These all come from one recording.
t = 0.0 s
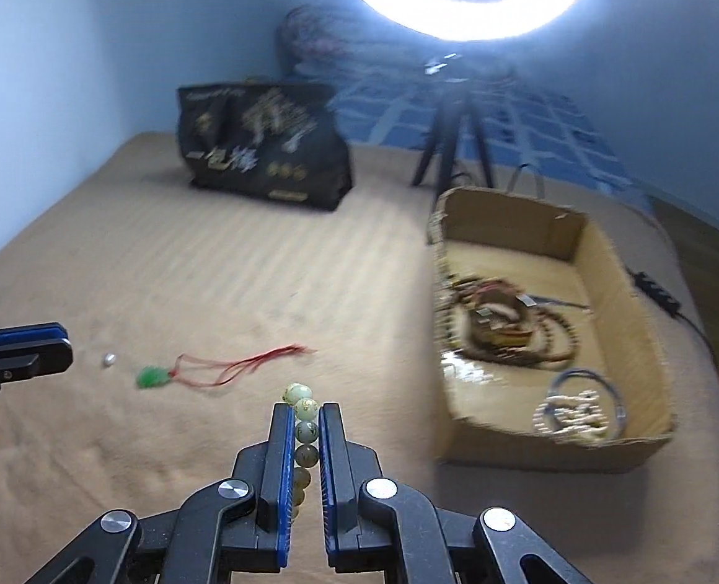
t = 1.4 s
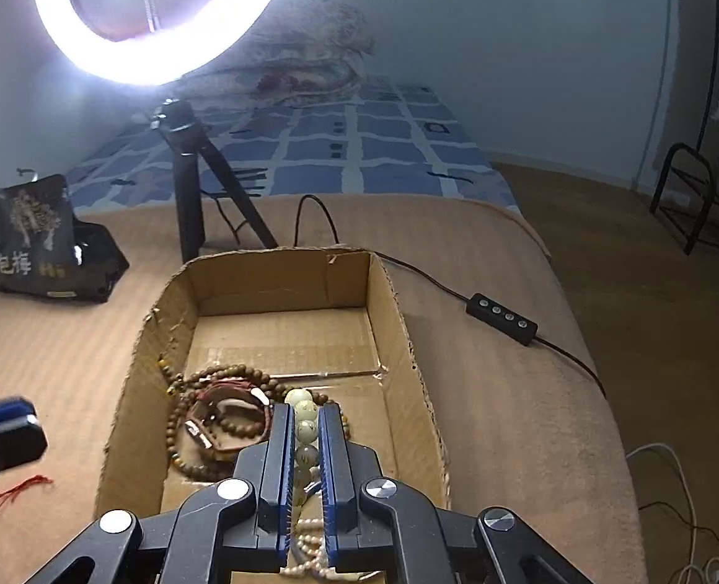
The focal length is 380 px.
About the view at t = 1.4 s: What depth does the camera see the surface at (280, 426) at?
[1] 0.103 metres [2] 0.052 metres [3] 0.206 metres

1

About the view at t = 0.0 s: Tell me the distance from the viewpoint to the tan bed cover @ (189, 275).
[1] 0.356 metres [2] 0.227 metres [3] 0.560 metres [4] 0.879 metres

1

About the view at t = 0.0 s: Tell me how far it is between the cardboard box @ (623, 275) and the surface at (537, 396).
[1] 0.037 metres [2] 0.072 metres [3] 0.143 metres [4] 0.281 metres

3

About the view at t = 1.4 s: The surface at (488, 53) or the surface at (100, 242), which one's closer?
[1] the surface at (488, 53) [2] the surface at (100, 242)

2

